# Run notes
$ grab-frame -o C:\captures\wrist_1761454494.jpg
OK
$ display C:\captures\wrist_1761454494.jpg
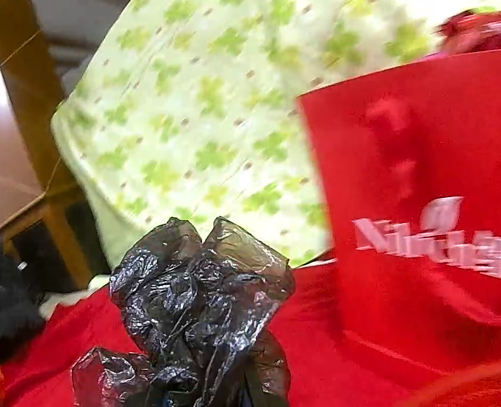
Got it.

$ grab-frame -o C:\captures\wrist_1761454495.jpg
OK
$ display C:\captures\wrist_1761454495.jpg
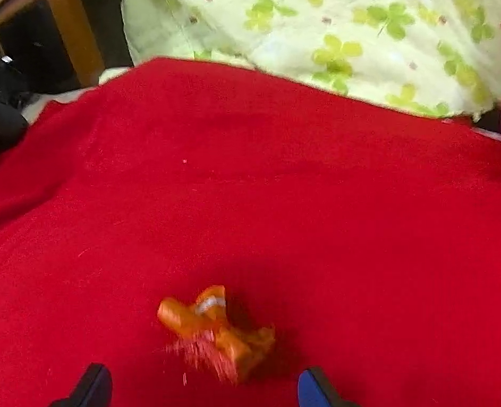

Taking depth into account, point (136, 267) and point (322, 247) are 15.1 centimeters apart.
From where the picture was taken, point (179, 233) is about 28.0 centimeters away.
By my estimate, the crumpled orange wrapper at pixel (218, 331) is 17.0 centimeters from the camera.
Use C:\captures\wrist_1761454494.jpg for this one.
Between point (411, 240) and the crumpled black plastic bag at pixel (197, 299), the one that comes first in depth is the crumpled black plastic bag at pixel (197, 299).
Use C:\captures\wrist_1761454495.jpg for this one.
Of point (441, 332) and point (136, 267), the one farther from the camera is point (136, 267).
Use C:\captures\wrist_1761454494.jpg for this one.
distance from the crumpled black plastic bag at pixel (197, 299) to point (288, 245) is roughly 78.8 centimeters
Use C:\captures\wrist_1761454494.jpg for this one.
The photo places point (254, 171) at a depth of 101.1 centimeters.
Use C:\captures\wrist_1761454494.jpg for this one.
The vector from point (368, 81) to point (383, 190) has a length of 9.9 centimeters.
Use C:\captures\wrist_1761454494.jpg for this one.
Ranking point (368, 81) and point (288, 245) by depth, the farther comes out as point (288, 245).
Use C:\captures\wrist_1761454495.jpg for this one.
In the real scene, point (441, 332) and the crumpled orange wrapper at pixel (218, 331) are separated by 14.4 centimeters, point to point.
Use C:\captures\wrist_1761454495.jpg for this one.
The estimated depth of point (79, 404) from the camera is 7.1 centimeters.
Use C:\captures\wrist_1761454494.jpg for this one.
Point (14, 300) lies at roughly 79.4 centimeters from the camera.
